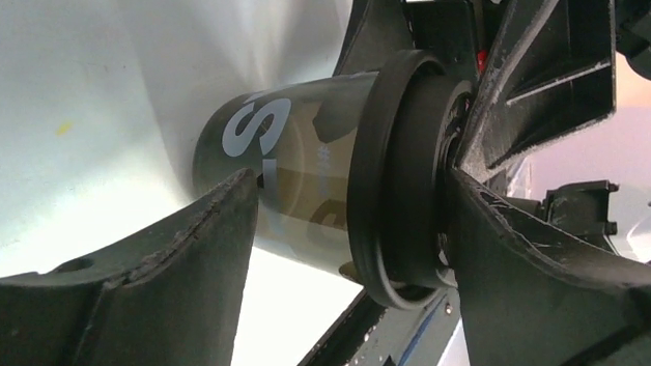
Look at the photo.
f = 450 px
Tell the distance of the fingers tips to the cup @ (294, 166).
I estimate 2.4 centimeters.

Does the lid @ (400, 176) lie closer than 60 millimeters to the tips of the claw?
yes

